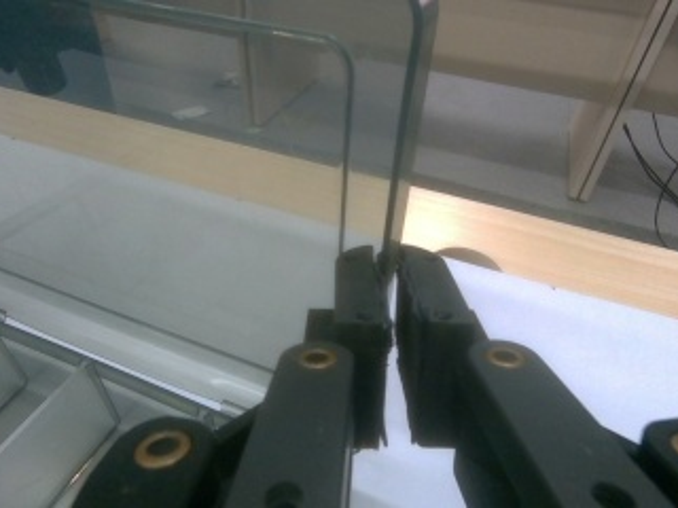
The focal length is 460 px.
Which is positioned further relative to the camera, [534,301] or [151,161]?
[534,301]

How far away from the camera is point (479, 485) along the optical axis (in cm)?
6.4

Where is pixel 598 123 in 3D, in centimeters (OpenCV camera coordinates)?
(80.1, -40.2, 140.5)

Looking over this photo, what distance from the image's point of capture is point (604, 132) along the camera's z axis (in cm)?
139.3

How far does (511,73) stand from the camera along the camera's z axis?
1411 millimetres

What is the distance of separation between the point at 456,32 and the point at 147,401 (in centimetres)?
148.3

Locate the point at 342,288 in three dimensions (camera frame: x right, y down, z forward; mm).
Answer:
(1, 7, 87)

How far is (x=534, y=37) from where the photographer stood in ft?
4.328

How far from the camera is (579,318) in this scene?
242mm

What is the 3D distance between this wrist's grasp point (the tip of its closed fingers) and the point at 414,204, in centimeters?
24.8

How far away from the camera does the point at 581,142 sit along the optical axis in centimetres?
160.2

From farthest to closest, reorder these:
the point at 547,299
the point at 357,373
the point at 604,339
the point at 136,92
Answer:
the point at 547,299 → the point at 604,339 → the point at 136,92 → the point at 357,373

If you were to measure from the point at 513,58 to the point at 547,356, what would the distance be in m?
1.389

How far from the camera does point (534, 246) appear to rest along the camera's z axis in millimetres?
320

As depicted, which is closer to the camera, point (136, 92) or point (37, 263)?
point (136, 92)

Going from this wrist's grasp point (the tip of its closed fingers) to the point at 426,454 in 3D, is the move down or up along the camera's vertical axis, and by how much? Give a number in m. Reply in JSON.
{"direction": "down", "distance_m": 0.074}

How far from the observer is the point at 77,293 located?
0.669ft

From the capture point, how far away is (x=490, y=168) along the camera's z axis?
1693mm

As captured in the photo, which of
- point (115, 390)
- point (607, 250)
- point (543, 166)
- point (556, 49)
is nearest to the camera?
point (115, 390)

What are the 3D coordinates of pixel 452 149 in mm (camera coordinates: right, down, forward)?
(441, -408, 1788)

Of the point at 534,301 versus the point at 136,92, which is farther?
the point at 534,301

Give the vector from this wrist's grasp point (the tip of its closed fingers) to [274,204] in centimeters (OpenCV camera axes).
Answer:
(-2.8, -2.1, 1.6)

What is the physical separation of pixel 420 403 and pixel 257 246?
84mm

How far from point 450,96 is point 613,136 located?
924 mm

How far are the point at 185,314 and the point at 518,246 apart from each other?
23.1 centimetres

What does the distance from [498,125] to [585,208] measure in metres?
0.626

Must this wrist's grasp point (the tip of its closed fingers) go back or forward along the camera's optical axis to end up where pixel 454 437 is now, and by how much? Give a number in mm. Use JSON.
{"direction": "back", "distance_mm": 36}
